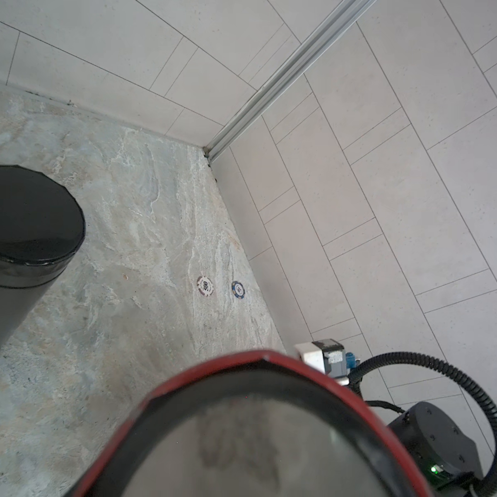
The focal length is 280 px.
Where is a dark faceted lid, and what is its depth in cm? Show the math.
Location: (20, 214)
Edges: (5, 259), (32, 171)
Apparent size = √((32 − 5)² + (259 − 171)²) = 92 px
Actual size ≈ 5.5 cm
Distance from the camera = focal length × actual size / apparent size = 280 × 5.5 / 92 = 16.7 cm
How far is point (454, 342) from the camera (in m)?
0.521
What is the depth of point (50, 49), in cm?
41.7
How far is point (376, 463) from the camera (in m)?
0.069
